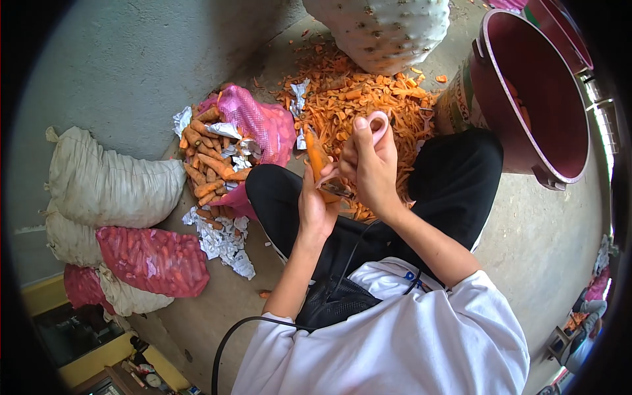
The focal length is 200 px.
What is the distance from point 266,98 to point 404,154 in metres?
0.66

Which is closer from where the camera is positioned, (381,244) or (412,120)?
(381,244)

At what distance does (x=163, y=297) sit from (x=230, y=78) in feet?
4.72

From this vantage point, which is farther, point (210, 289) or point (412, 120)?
point (210, 289)

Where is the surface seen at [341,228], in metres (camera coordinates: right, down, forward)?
(0.051, 0.063, 0.413)

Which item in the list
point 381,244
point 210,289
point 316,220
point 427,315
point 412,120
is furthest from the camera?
point 210,289

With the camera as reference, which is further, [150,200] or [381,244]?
[150,200]

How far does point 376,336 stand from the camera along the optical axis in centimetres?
22.2

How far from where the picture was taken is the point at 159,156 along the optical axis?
102.6cm

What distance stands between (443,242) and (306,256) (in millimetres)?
217

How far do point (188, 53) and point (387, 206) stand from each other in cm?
101.4

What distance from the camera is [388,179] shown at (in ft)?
0.75

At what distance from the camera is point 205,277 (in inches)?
35.83

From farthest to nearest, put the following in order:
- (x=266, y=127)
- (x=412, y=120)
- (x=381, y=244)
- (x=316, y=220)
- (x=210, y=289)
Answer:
(x=210, y=289) → (x=412, y=120) → (x=266, y=127) → (x=381, y=244) → (x=316, y=220)

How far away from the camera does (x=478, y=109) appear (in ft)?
1.05

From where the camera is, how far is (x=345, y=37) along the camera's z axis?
20.67 inches

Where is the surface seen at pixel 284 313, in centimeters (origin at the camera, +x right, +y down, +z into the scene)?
(-6.0, 21.1, 32.4)

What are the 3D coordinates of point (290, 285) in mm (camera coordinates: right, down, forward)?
(-46, 150, 324)

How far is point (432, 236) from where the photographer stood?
0.25 m

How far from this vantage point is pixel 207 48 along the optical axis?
2.125 ft

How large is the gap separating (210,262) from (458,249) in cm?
114.4

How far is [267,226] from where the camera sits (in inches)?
17.06

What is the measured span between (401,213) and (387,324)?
0.530ft
